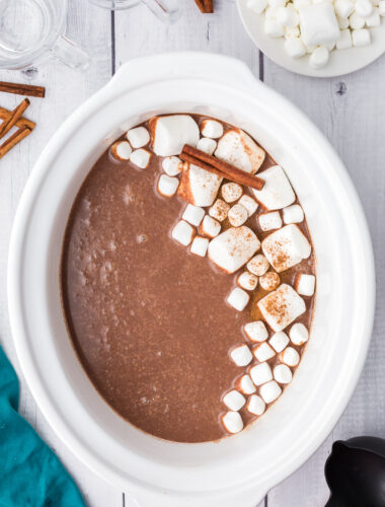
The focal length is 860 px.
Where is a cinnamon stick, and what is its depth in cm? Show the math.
Pixel: (220, 167)
Edges: (181, 151), (262, 187)
Span in the image = √((262 - 181)² + (187 - 151)²) = 89 px
Real span ≈ 6.8 cm
Depth = focal length × real span / span in the image = 860 × 6.8 / 89 = 65.7 cm
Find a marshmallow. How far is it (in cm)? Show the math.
Pixel: (233, 248)
Edges: (213, 262), (254, 234)
Span in the image = √((254 - 213)² + (262 - 234)²) = 50 px
Real span ≈ 3.8 cm
Depth = focal length × real span / span in the image = 860 × 3.8 / 50 = 65.4 cm
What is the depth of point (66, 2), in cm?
67.6
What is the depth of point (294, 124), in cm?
61.3
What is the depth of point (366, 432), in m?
0.703
